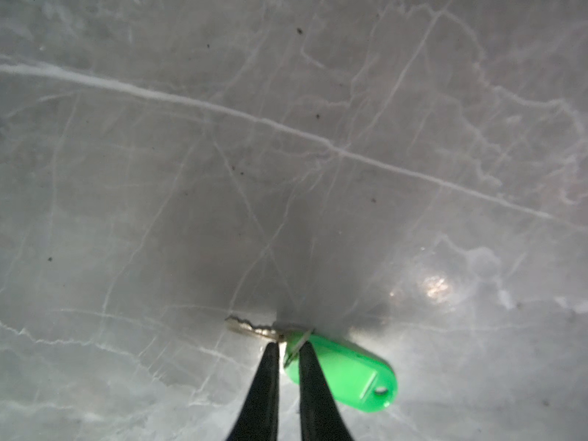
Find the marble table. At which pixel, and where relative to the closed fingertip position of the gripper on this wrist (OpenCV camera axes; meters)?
(147, 153), offset (-0.053, -0.072, -0.002)

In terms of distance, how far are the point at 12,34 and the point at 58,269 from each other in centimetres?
8.8

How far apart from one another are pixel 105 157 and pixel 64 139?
18 mm

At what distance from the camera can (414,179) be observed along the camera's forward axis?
88mm

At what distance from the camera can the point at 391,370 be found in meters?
0.104

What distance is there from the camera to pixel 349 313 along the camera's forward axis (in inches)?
3.96

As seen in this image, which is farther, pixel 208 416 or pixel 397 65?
pixel 208 416

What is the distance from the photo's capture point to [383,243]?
3.69 inches

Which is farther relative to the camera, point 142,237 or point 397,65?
point 142,237

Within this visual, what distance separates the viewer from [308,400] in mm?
68

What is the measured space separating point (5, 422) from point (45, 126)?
0.148 m

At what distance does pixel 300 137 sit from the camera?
3.46 inches

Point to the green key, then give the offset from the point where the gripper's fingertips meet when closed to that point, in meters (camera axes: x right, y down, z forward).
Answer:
(342, 373), offset (0.023, 0.011, 0.008)

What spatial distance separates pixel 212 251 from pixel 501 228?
0.107 meters

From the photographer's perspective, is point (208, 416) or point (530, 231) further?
point (208, 416)

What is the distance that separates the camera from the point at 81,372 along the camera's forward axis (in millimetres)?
119

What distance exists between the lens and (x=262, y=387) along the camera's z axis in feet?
0.231

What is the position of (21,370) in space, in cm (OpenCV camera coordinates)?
(-13.6, 7.0, 12.1)

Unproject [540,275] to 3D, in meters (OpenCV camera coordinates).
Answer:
(0.089, 0.018, 0.092)
